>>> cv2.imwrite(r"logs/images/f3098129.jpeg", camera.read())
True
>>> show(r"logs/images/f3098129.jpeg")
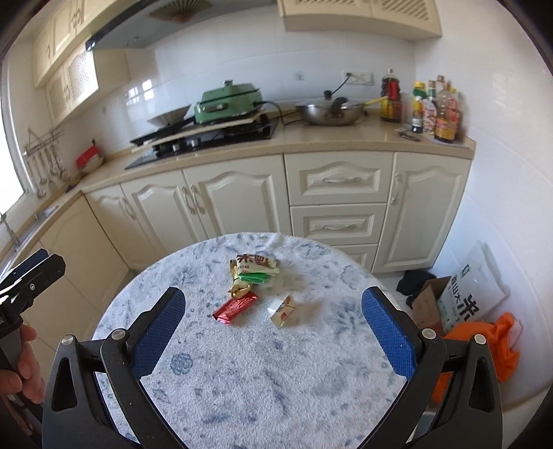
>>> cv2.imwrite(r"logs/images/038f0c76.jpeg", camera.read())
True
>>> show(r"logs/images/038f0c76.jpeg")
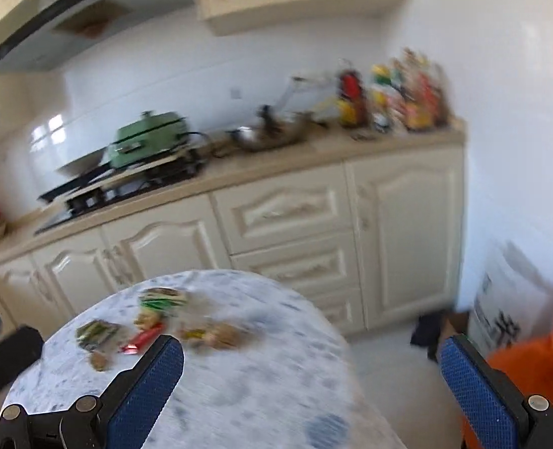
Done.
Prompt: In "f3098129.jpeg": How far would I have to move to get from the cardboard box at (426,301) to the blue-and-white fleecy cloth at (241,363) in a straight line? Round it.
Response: 91 cm.

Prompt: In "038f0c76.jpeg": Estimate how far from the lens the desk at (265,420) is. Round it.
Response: 25 cm.

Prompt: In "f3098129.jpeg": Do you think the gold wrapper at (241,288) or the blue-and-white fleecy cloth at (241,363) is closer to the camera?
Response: The blue-and-white fleecy cloth.

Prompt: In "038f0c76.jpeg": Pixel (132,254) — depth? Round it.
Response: 93 cm.

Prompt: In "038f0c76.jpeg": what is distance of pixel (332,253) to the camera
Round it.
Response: 97 cm.

